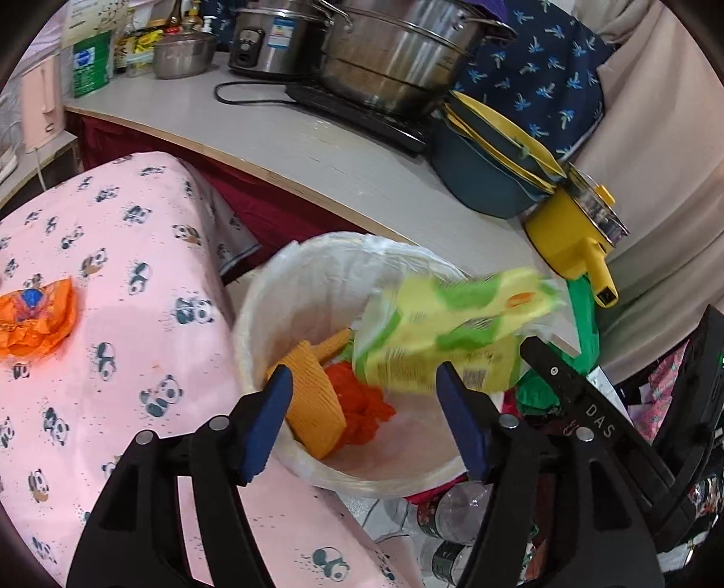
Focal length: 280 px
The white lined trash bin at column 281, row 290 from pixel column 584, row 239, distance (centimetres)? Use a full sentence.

A straight line from the white lined trash bin at column 281, row 290 to pixel column 584, row 239 would be 45.6cm long.

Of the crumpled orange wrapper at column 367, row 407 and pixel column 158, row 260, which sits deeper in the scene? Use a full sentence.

Comparing pixel column 158, row 260 and the crumpled orange wrapper at column 367, row 407, the more distant object is the crumpled orange wrapper at column 367, row 407.

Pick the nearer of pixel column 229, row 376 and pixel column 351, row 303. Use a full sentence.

Between pixel column 229, row 376 and pixel column 351, row 303, the one that comes first in depth is pixel column 229, row 376.

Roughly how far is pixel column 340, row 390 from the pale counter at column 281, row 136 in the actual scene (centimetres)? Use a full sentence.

A straight line from pixel column 340, row 390 to the pale counter at column 281, row 136 would be 35.0cm long.

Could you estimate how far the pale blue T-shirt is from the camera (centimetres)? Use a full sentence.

I don't see the pale blue T-shirt anywhere in the frame.

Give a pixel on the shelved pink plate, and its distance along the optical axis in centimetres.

No shelved pink plate in view, so I can't say.

